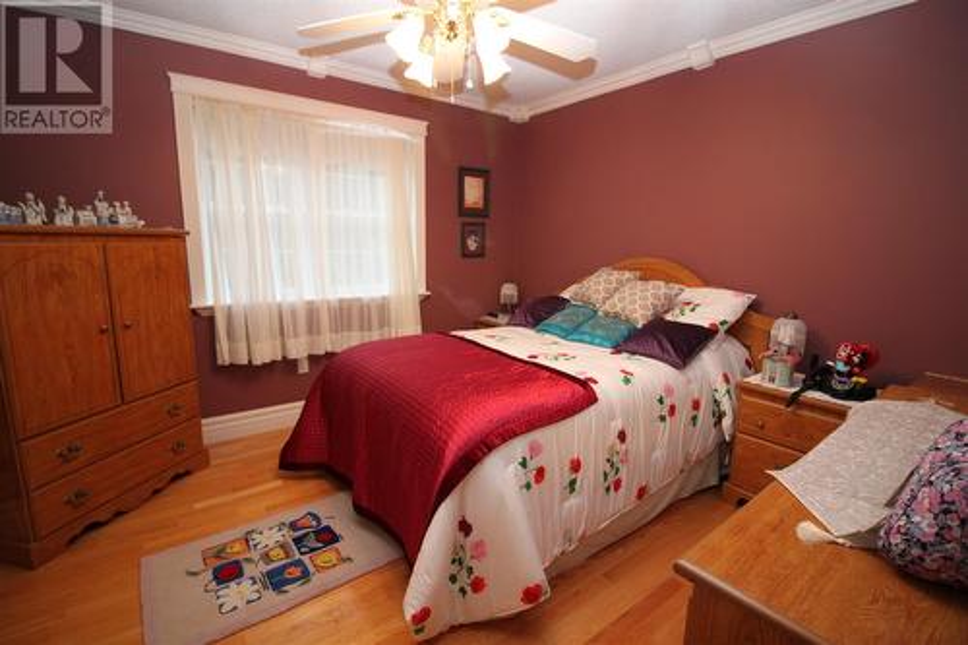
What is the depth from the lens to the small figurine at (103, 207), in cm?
223.0
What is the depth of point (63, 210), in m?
2.12
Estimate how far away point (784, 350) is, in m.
2.15
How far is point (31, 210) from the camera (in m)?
2.06
